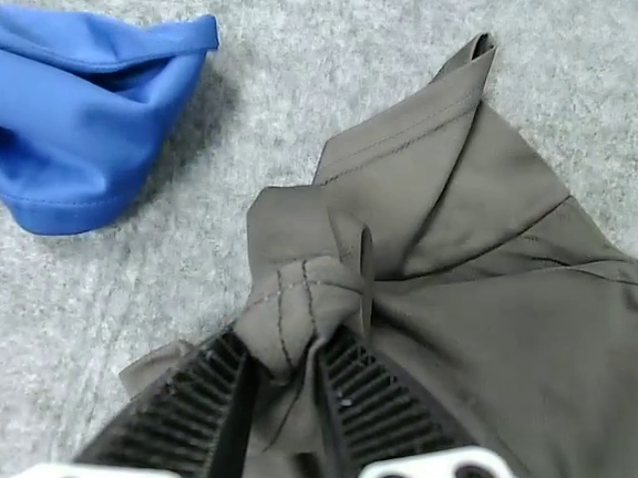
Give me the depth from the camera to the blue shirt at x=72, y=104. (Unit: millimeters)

It's about 177 millimeters away.

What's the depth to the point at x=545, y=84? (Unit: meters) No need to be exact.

It's 0.24 meters away.

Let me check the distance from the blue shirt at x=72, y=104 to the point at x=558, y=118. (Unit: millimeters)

I get 210 millimeters.

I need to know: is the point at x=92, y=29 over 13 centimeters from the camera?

Yes

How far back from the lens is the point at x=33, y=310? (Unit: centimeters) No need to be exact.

Looks like 21 centimeters.

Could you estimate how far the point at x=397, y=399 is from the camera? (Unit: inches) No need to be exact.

About 4 inches.

